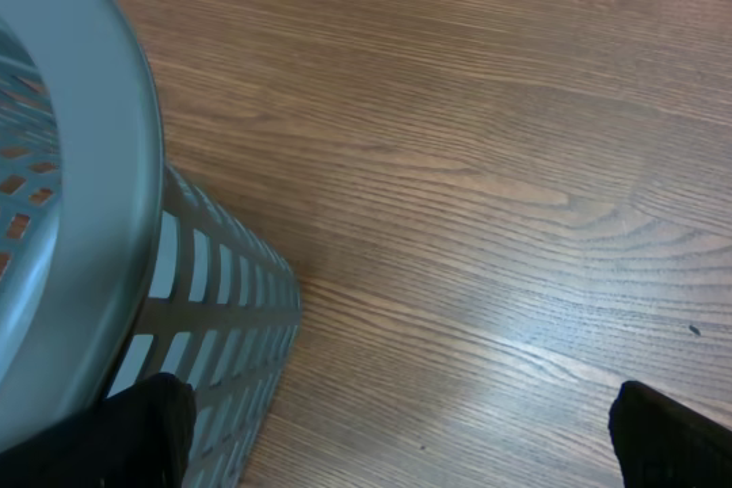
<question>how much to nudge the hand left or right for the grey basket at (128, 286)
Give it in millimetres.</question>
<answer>Left: 48 millimetres.</answer>
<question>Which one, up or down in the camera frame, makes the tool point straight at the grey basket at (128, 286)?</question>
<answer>Up.</answer>
